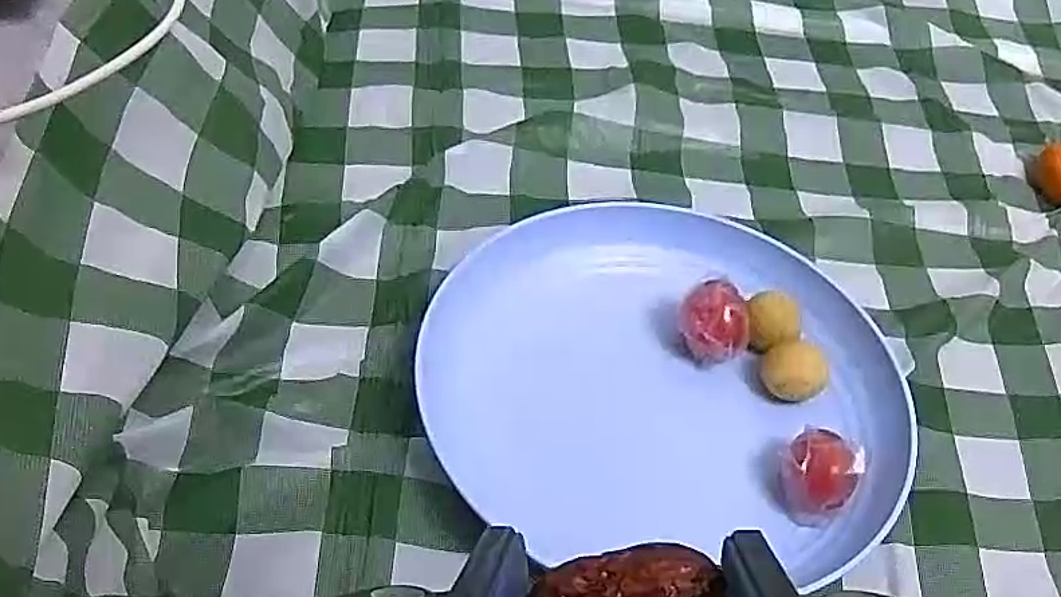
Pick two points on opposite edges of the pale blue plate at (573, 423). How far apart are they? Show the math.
Physical size ≈ 19.8 cm
Edges: (416, 366), (914, 415)
Size in pixels = √((914 - 416)² + (415 - 366)²) = 500 px
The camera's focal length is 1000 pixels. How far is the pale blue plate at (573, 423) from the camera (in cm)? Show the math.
Depth = focal length · physical size / size in pixels = 1000 · 19.8 / 500 = 39.6 cm
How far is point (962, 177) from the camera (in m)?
0.550
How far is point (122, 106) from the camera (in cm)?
32.3
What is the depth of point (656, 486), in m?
0.374
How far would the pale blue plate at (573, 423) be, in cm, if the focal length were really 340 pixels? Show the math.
Depth = focal length · physical size / size in pixels = 340 · 19.8 / 500 = 13.5 cm
